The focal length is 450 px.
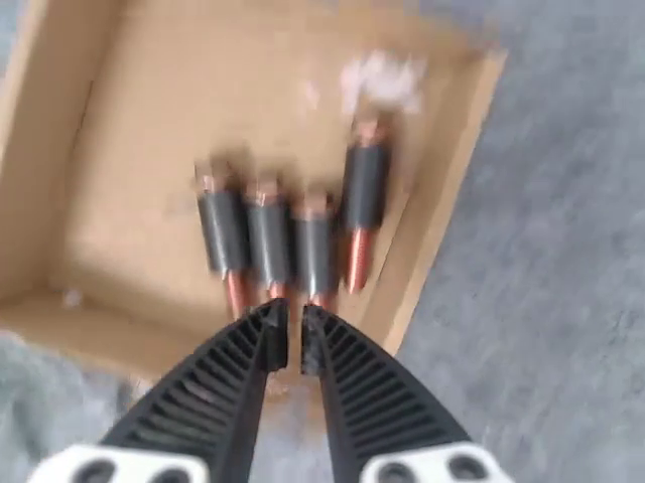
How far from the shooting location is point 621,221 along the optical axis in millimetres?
199

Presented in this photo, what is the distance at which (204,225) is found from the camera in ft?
0.622

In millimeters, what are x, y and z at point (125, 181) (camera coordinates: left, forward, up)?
(89, 196, 26)

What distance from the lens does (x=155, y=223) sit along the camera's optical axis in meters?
0.198

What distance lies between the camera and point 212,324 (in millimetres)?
209

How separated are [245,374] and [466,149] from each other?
11.2 cm

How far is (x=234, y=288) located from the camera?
0.645 ft

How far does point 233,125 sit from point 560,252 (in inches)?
6.03

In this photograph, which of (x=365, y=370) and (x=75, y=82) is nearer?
(x=365, y=370)

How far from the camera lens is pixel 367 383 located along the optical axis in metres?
0.098

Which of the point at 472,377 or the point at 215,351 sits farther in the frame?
the point at 472,377

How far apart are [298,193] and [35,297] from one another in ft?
0.411

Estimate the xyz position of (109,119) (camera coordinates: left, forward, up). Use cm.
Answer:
(9.6, 19.6, 5.3)

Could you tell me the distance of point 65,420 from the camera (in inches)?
8.43

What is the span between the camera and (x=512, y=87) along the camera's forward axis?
19.4 cm

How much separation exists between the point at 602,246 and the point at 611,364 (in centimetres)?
5.4

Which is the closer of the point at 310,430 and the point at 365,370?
the point at 365,370

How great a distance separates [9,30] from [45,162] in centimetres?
6.5

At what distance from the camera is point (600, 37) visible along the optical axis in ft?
0.628

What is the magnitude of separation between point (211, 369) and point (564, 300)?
16.6cm

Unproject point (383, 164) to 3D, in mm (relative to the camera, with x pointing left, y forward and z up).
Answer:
(-21, 185, 32)
